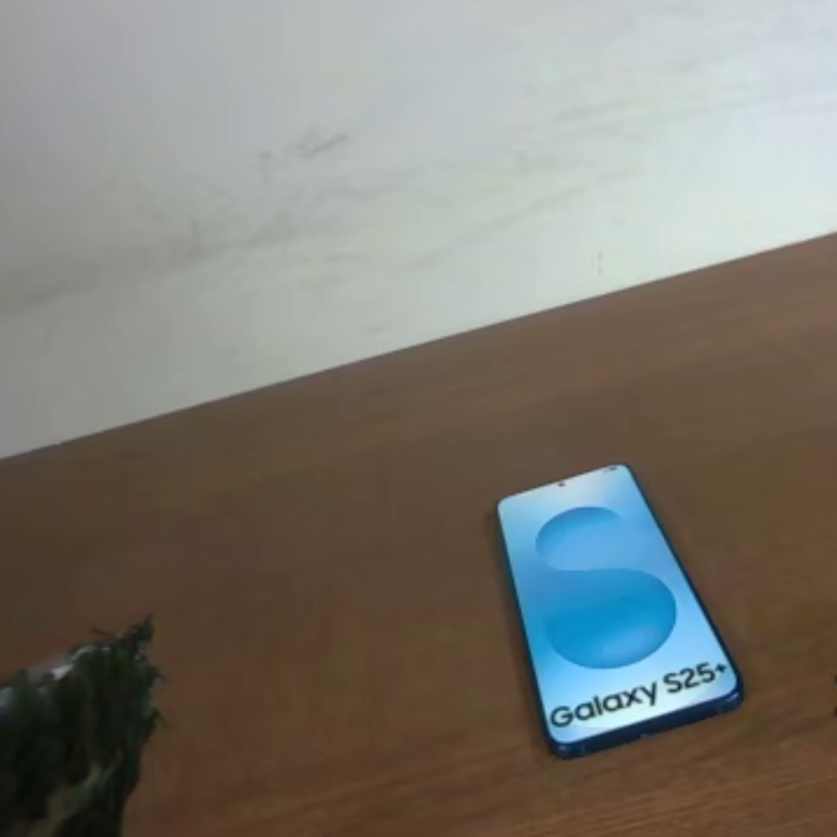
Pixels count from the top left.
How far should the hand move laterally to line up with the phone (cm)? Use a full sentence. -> Seen from the wrist camera, the phone is offset from the fingertips by 4.7 centimeters right.
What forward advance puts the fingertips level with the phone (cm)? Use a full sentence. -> In the pointing direction, the distance still to close between the jaws and the phone is 15.4 centimeters.
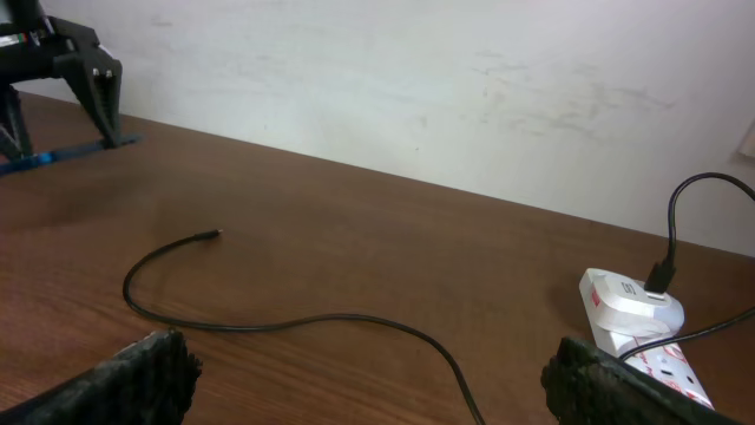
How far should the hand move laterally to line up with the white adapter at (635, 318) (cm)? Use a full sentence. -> Seen from the wrist camera, the white adapter at (635, 318) is offset from the fingertips by 22.0 centimeters right.
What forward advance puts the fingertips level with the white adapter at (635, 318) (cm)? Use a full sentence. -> In the pointing direction, the distance still to close between the jaws and the white adapter at (635, 318) is 18.5 centimeters.
